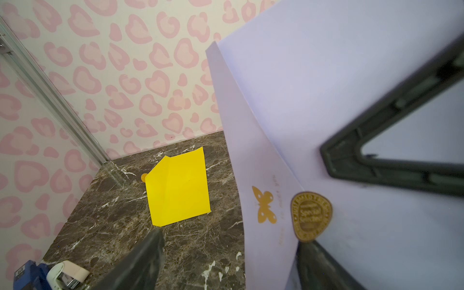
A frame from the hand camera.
Input: In the direction the gripper is pointing, how far off is the yellow envelope near (176, 183)?
Options: 0.127 m | 1.295 m | 0.597 m | 0.275 m
Output: 0.275 m
Input: What's the camera's distance to the round bronze seal sticker near (311, 207)?
Options: 0.047 m | 0.078 m
Output: 0.078 m
Input: Camera view: the yellow envelope near (176, 183) left or right of the gripper?
Options: left | right
Output: left
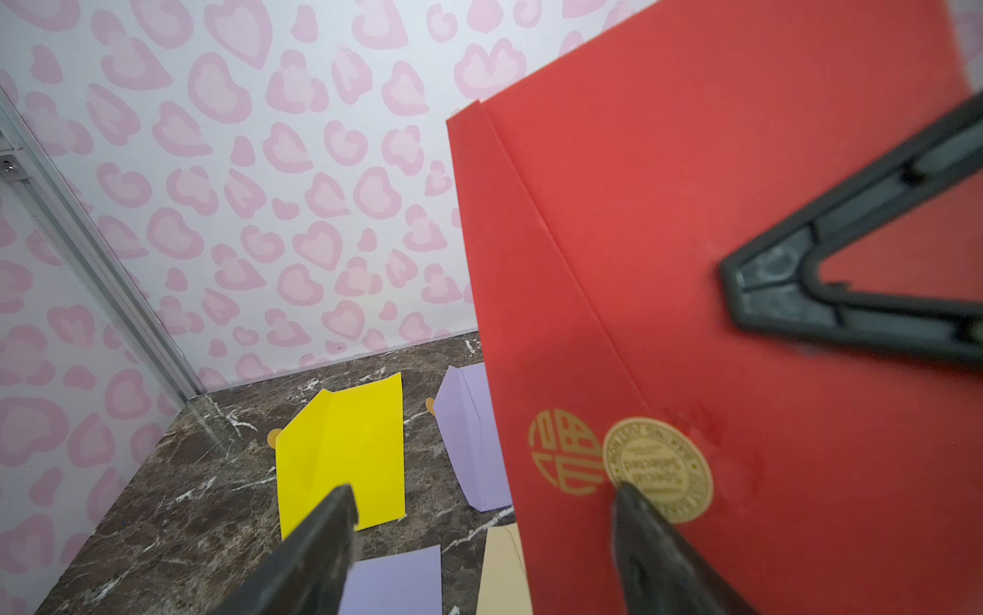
Input: In the direction the gripper is pointing, how far off is the yellow envelope near (339, 445)?
Options: 0.263 m | 0.510 m | 0.991 m
Output: 0.263 m
Input: What's the camera's distance to the purple envelope near (462, 404)?
Options: 1.915 m | 0.952 m | 0.474 m
Output: 0.474 m
Input: Camera view: the round gold seal near (653, 457) left or right of the gripper?
Options: right | left
Output: right
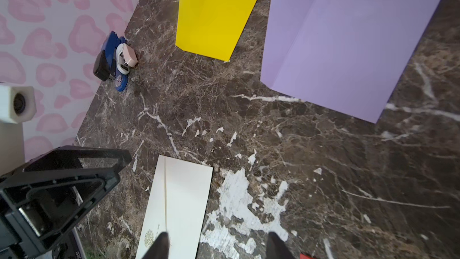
Input: In the direction the gripper is pointing, how far off is the lilac envelope near (351, 12)?
Options: 0.285 m | 0.113 m | 0.180 m
Output: 0.180 m
Input: Camera view: the lilac envelope near (351, 12) left or right of the gripper?
Options: left | right
Output: right
